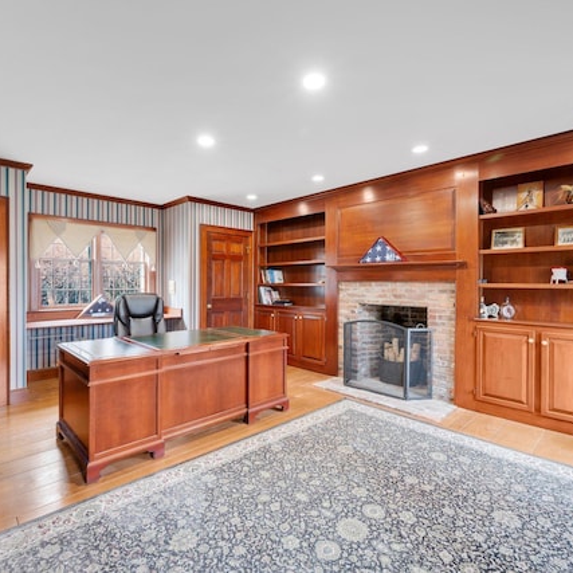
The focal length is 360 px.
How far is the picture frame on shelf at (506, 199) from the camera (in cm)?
368.6
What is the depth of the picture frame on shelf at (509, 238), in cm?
358.0
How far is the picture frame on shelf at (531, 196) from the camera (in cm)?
343.8
